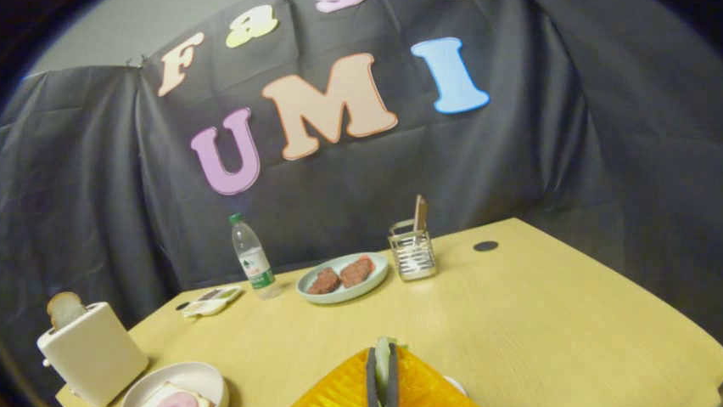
(1) is the light wood-grain tabletop at column 535, row 326 behind pixel column 503, row 251 depth-wise
Return a boolean. If something is missing from the image, reply skip.
Solution: False
(2) Please verify whether the lens is less than 28 centimeters from the black cloth wall at column 558, row 122. Return a boolean. If something is missing from the image, reply skip.
Solution: False
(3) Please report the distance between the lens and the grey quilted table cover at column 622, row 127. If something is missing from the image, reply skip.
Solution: skip
